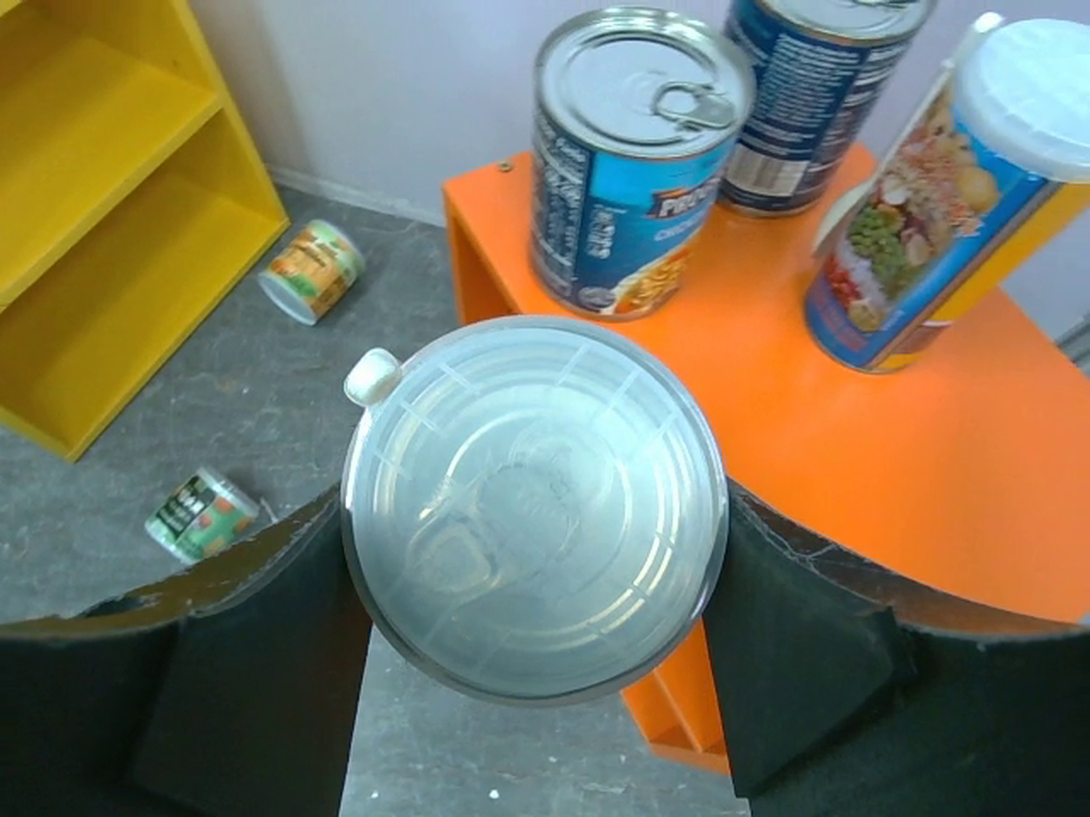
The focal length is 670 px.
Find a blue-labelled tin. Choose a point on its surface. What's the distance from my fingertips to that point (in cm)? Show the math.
Where the fingertips would meet: pixel (536, 485), depth ≈ 14.9 cm
Blue-labelled tin: pixel (637, 162), depth ≈ 24.0 cm
Forward = object depth - fingertip depth = 24.0 - 14.9 = 9.1 cm
Right of the fingertips ≈ 3.6 cm
Down from the fingertips ≈ -10.7 cm
Distance = √(forward² + right² + down²) = √(9.1² + 3.6² + (-10.7)²) = 14.5 cm
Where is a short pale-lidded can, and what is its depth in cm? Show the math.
Pixel: (533, 506)
Edge pixels: (534, 317), (534, 703)
Apparent span = 703 - 317 = 386 px
True span ≈ 6.6 cm
Depth = focal length × true span / apparent span = 670 × 6.6 / 386 = 11.5 cm
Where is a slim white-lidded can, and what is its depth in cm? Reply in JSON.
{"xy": [935, 205], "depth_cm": 24.6}
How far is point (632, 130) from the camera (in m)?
0.247
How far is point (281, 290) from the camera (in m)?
0.678
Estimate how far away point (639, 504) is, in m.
0.113
